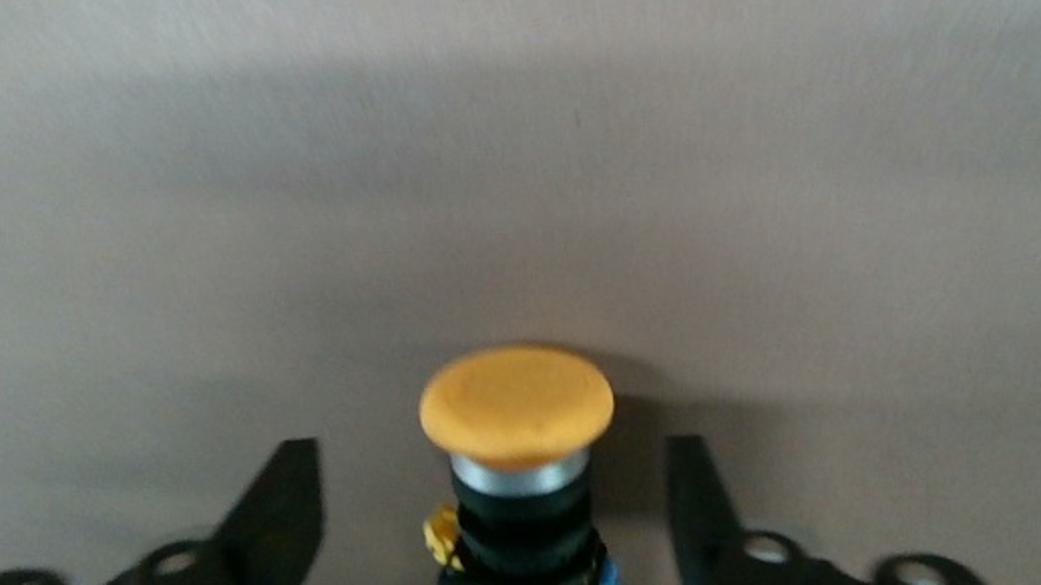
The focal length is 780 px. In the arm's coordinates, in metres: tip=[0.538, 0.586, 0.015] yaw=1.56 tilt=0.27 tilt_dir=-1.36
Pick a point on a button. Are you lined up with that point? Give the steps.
Button: at (515, 407)
Spot straight below the gripper: (494, 465)
Error right in the picture ~ 0.008 m
Error up in the picture ~ 0.017 m
Picture right, in the arm's axes = (cos(yaw), sin(yaw)) = (cos(1.56), sin(1.56)) = (0.011, 1.000)
Picture up, in the arm's axes = (-sin(yaw), cos(yaw)) = (-1.000, 0.011)
Move = error right * picture right + error up * picture up = 0.008 * (0.011, 1.000) + 0.017 * (-1.000, 0.011) = (-0.017, 0.008) m
Target = tip + move = (0.538, 0.586) + (-0.017, 0.008) = (0.521, 0.594) m
Length of the move = sqrt((-0.017)**2 + 0.008**2) = 0.019 m
Lined up (within 0.02 m)? 0.019 < 0.02, so yes
